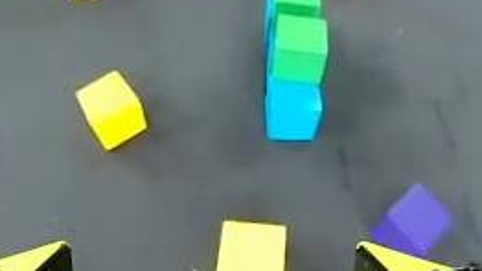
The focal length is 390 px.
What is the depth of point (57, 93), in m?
0.27
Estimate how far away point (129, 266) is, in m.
0.19
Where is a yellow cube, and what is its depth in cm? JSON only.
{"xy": [111, 106], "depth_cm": 22.2}
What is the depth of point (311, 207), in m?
0.22
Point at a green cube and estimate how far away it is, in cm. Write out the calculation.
Location: (298, 56)
Edges: (273, 45), (326, 52)
Size in the image = sqrt((326 - 273)^2 + (52 - 45)^2) = 53 px
True size ≈ 3.0 cm
Distance = focal length * true size / size in the image = 390 * 3.0 / 53 = 22.1 cm
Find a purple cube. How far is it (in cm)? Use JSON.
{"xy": [418, 222], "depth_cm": 17.6}
